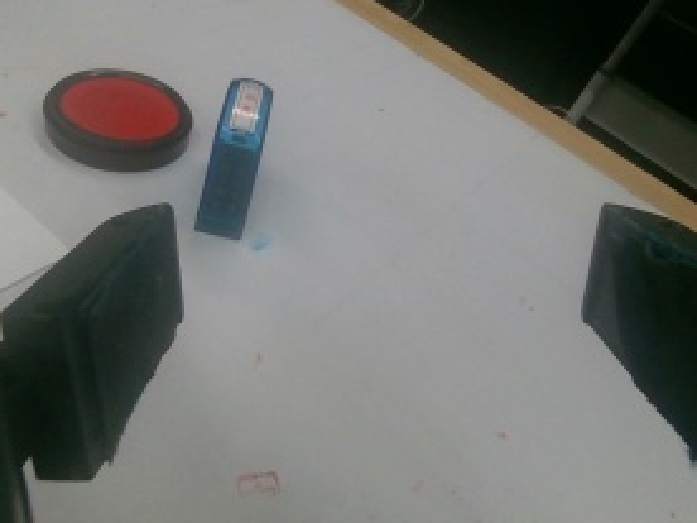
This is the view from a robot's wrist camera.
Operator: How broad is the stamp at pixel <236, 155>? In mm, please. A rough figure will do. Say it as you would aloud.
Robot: Twenty millimetres
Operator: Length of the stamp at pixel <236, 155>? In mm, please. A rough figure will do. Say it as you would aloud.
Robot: Sixty-nine millimetres
